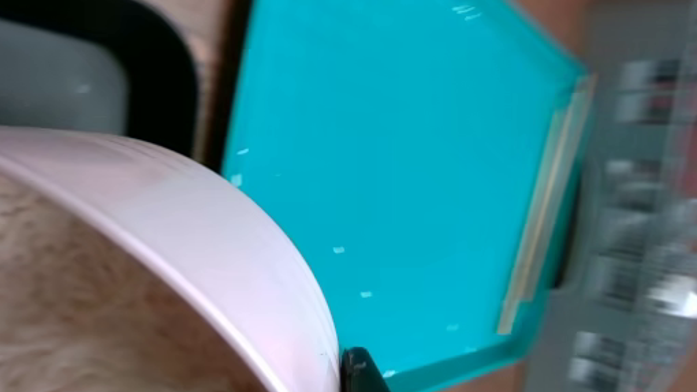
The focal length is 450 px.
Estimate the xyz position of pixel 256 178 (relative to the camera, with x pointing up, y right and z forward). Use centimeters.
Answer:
(0.8, -4.5, 21.6)

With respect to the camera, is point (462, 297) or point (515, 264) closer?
point (462, 297)

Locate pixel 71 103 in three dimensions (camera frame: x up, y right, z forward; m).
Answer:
(0.033, -0.098, 0.155)

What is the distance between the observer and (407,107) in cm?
28.8

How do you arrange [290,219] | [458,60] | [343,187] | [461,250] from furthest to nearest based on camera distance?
[461,250] → [458,60] → [343,187] → [290,219]

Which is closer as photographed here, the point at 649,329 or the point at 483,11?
the point at 483,11

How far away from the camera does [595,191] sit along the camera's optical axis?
18.74 inches

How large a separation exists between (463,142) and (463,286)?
0.405 ft

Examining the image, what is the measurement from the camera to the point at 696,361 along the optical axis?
86.6 cm

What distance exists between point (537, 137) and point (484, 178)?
10.2cm

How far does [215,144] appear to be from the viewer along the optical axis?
199 mm

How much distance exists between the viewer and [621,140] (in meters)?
0.46

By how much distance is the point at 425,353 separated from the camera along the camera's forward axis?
13.84 inches

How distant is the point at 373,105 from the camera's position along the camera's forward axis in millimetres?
266

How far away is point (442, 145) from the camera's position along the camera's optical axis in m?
0.32

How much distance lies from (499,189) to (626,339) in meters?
0.23

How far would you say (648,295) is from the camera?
444 millimetres

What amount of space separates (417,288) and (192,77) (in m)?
0.23

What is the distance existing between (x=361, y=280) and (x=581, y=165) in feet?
1.07

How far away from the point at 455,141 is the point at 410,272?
0.10m

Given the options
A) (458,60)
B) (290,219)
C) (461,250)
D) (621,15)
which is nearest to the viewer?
(290,219)

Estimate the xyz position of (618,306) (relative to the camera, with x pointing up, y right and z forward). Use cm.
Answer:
(-11.6, 28.1, 46.2)

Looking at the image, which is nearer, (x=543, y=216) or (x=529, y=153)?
(x=529, y=153)
